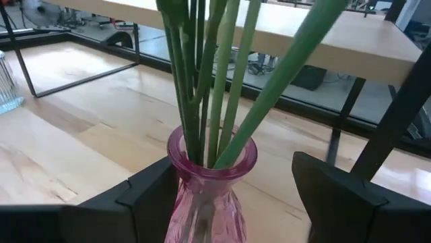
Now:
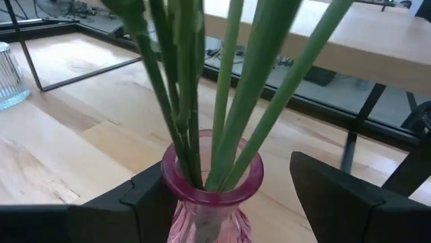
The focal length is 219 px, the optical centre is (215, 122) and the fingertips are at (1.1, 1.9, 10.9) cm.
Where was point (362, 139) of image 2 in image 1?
[345, 135]
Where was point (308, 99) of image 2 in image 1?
[295, 100]
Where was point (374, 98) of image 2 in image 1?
[355, 95]
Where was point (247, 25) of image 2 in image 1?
[240, 29]
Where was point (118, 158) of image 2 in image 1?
[115, 159]
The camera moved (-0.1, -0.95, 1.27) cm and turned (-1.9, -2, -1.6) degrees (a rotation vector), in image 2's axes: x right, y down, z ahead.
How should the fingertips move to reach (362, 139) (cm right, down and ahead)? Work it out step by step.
In image 1: (345, 135)
Lens distortion: small
Corrected for the turn = (345, 135) rotated by (1.9, 2, 1.6) degrees = (355, 132)
Disparity in x = 355 - 362 = -7 px, too small to triangulate
Estimated depth ≈ 29.2 cm
Right of the camera ≈ 19.8 cm
Down from the camera ≈ 2.2 cm
Offset = (right, down, depth) - fingertips = (19.8, 2.2, 29.2) - (1.1, 1.9, 10.9) = (18.7, 0.3, 18.3) cm
Between the fingers? no
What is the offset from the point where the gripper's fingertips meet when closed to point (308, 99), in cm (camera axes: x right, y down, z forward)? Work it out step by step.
In image 1: (295, 100)
Lens distortion: small
Corrected for the turn = (295, 100) rotated by (1.9, 2, 1.6) degrees = (305, 95)
Disparity in y = 95 - 99 = -4 px, too small to triangulate
Estimated depth ≈ 33.4 cm
Right of the camera = (x - centre x) · depth / focal length = (308 - 215) · 33.4 / 219 = 14.2 cm
Down from the camera = (y - centre y) · depth / focal length = (99 - 122) · 33.4 / 219 = -3.5 cm
Offset = (right, down, depth) - fingertips = (14.2, -3.5, 33.4) - (1.1, 1.9, 10.9) = (13.1, -5.4, 22.5) cm
Between the fingers? no
